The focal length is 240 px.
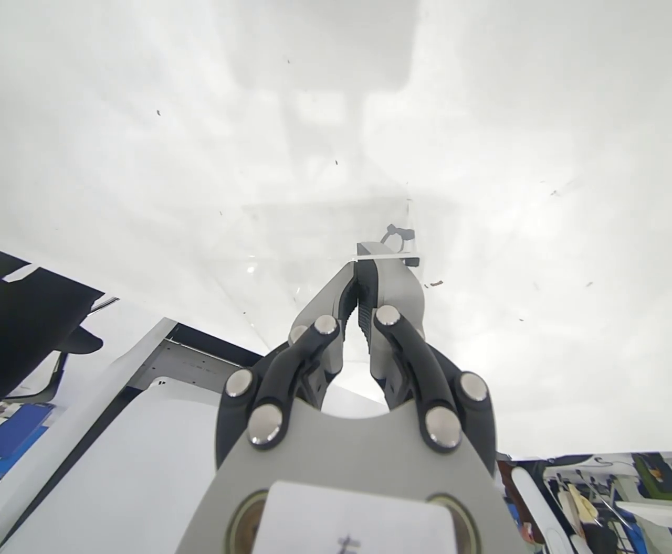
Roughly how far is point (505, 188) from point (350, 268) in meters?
0.08

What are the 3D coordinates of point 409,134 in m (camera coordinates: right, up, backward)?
(0.022, 0.052, -0.096)

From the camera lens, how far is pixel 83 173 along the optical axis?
0.12m

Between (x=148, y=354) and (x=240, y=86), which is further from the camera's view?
(x=148, y=354)

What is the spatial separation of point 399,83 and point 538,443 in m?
0.55

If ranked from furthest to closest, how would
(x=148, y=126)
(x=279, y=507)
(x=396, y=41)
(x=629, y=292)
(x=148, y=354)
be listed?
(x=148, y=354) → (x=629, y=292) → (x=148, y=126) → (x=396, y=41) → (x=279, y=507)

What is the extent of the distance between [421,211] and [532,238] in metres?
0.06

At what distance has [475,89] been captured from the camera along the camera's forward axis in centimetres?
8.5

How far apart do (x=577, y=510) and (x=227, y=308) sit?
406.1cm

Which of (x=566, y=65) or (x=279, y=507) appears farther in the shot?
(x=566, y=65)

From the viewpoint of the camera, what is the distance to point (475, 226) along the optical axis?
0.12 metres

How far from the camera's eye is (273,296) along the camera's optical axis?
0.591 feet

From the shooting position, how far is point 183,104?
97 mm

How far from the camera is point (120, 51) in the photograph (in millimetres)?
87

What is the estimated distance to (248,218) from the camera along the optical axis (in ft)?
0.44

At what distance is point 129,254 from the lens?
0.537 feet

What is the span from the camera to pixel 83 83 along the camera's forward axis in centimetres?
9.4

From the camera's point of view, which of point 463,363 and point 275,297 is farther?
point 463,363

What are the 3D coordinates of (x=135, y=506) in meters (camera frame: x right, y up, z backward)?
(-0.198, -0.222, -0.207)

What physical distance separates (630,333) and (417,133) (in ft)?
0.71

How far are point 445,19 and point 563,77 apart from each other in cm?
4.6

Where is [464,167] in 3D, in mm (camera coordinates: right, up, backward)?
(48, 41, -103)

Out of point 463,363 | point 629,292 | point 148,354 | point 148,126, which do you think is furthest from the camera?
point 148,354
